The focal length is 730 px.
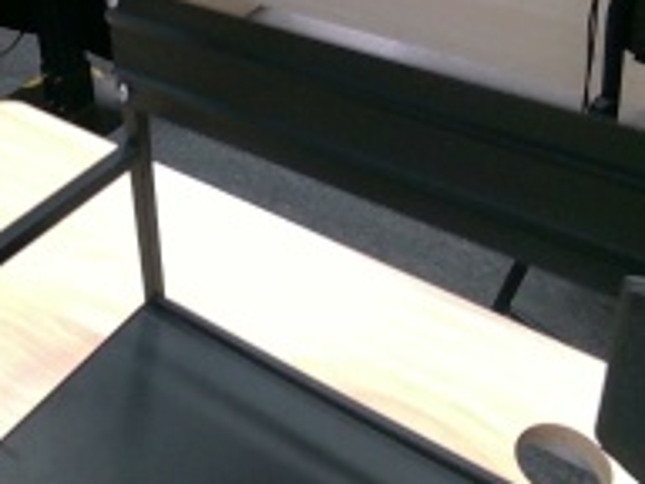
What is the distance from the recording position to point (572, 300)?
4.415ft

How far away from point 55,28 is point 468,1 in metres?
0.998

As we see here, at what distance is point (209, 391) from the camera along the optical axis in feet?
1.301

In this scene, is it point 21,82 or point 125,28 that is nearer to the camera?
point 125,28

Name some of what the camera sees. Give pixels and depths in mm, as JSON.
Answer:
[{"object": "small dark disc", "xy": [562, 462], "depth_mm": 403}]

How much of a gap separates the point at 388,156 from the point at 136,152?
5.62 inches

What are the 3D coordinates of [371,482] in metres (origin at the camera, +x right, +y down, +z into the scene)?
(0.023, 0.118, 0.367)

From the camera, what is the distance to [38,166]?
0.551 metres

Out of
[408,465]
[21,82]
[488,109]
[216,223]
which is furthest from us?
[21,82]

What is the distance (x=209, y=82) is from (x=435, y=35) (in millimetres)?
1773

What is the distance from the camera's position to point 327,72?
259 mm

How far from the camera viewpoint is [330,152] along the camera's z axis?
11.06 inches

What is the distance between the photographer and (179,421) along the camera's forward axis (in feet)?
1.243

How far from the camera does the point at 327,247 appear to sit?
1.671 ft

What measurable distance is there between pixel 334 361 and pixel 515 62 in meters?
1.626

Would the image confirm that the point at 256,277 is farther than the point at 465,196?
Yes

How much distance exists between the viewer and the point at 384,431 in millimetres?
388

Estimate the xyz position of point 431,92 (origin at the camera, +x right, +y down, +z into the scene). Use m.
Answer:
(0.034, -0.049, 0.250)
